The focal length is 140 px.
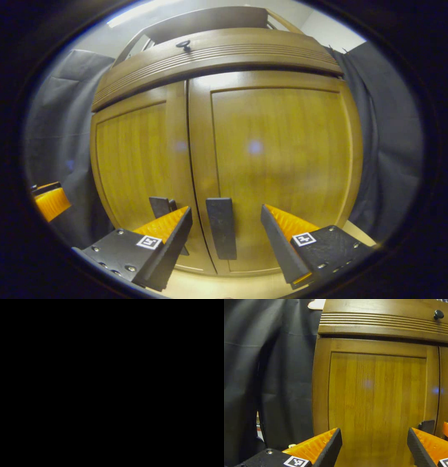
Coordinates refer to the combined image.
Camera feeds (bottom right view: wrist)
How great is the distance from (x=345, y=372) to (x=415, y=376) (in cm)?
13.7

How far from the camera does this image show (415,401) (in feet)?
0.756

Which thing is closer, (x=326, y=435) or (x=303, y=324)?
(x=326, y=435)

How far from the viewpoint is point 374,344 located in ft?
0.781

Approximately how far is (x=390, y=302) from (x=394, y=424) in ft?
0.979

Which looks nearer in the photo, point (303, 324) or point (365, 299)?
point (365, 299)

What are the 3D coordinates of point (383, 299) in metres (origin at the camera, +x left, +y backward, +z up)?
(-0.091, -0.236, 0.211)

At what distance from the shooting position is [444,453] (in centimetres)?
6.8

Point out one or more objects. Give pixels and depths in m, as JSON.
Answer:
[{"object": "round dark knob", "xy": [439, 315], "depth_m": 0.196}]

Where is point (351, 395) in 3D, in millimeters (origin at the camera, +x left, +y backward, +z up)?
(-28, -251, -26)

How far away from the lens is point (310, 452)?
0.335 ft

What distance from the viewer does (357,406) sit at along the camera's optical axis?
0.820 feet

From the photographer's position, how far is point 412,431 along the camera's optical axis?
0.420 feet

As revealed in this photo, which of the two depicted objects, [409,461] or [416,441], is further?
[409,461]

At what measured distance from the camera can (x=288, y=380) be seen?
1.987 ft

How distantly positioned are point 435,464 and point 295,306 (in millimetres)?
814

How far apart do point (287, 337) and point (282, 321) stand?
0.311 ft

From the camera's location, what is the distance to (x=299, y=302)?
2.014 ft
